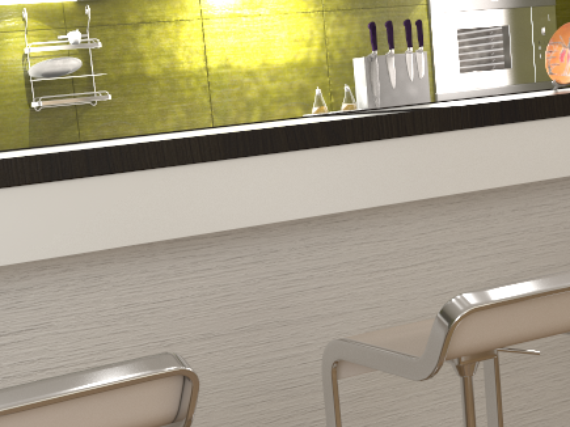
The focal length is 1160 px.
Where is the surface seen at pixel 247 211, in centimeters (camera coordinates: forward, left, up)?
(238, 8, 0)

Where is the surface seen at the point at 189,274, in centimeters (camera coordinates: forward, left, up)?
(255, 21, -13)

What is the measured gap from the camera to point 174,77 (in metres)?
4.26

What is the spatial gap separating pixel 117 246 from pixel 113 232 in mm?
29

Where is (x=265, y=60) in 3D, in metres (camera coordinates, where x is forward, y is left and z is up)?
(4.44, 0.08, 0.57)

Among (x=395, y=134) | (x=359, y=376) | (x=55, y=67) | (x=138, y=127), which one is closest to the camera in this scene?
(x=395, y=134)

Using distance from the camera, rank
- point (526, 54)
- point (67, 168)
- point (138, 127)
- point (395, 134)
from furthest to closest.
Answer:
point (526, 54)
point (138, 127)
point (395, 134)
point (67, 168)

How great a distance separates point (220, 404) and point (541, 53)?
2988 mm

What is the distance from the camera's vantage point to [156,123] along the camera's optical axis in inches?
167

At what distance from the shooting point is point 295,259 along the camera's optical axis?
2.68 metres

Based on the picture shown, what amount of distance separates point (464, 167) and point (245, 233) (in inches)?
20.4

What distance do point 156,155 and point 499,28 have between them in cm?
299

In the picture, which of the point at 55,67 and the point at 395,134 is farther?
the point at 55,67

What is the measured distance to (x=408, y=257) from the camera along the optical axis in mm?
2832

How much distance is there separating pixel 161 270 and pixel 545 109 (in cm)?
98

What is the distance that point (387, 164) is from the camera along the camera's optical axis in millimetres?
2543

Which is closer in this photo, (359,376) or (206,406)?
(206,406)

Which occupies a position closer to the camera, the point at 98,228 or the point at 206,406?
the point at 98,228

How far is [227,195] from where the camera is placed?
2.36 meters

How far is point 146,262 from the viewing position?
2498mm

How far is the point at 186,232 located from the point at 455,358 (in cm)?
64

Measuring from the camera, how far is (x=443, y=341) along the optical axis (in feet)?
6.11

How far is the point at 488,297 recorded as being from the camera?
1.87 m
